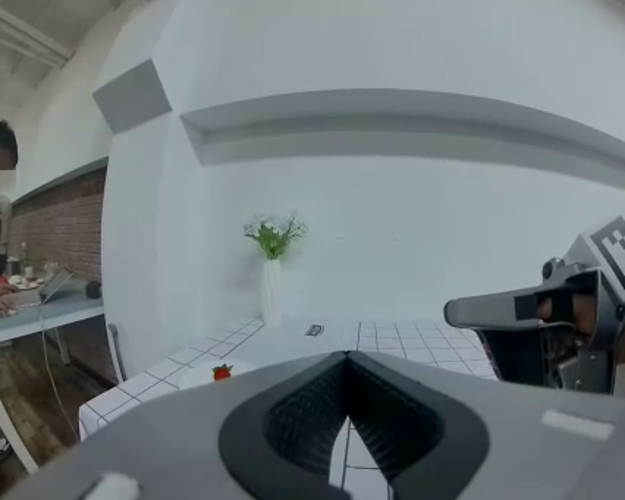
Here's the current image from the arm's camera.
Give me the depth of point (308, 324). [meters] The depth is 0.701 m.
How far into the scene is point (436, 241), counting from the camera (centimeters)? 66.7 cm from the camera.
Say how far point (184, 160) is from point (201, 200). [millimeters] It comes to 169 mm.
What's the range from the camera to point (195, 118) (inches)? 28.8 in or so.
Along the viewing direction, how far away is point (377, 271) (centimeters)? About 71.4 cm from the camera.
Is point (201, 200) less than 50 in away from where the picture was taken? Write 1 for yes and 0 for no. 1
